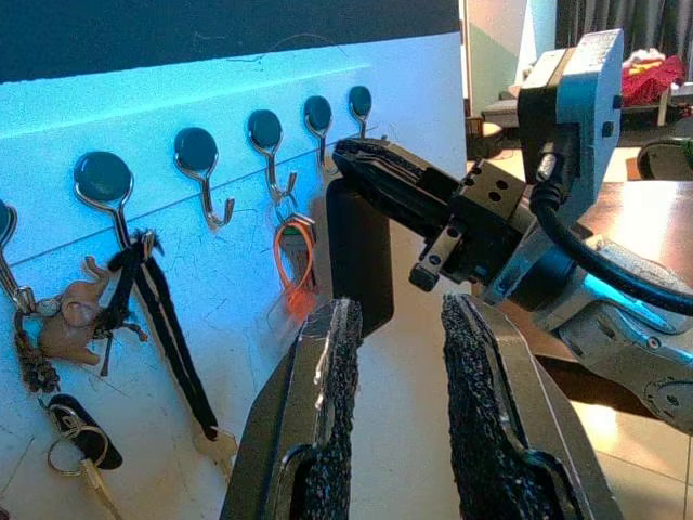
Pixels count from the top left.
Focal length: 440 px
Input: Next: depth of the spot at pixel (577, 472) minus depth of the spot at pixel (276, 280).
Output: Approximately -18.2 centimeters
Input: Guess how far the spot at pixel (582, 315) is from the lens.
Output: Approximately 22.1 centimeters
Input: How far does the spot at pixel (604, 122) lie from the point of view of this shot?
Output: Approximately 16.3 centimeters
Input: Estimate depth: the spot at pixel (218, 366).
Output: Approximately 21.7 centimeters
